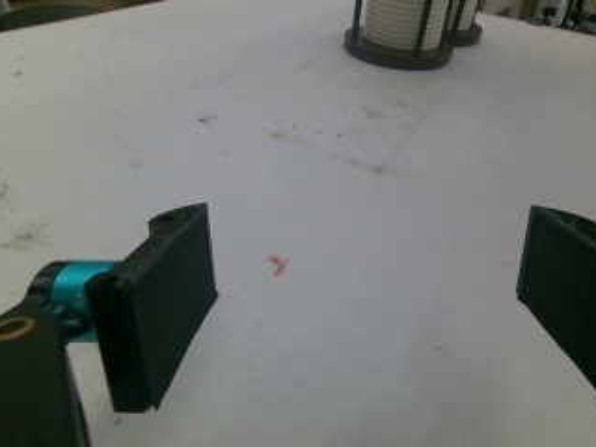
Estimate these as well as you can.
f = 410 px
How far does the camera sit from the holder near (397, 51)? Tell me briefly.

About 36.3 centimetres from the camera.

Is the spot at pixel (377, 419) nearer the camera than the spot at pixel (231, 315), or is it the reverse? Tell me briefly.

The spot at pixel (377, 419), it seems.

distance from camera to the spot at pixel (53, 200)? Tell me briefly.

Looks like 20.0 centimetres.

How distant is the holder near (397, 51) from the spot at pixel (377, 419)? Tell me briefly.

I get 33.1 centimetres.

